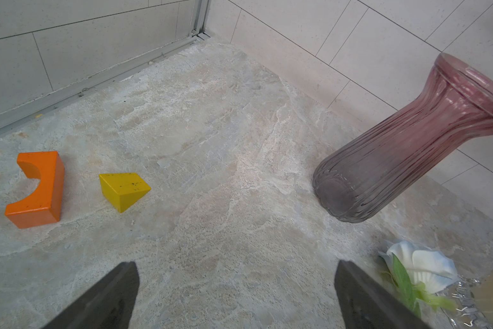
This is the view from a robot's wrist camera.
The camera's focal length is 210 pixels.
To aim at the white fabric rose, must I shift up or down in what my camera sees?
Down.
How far sideways must you move the gripper to be aligned with the purple vase?
Right: 8.0 in.
Tell me the sideways distance I'd have to cover to line up with the white fabric rose.
Right: 9.8 in.
remaining fingertip advance to the purple vase?
4.9 in.
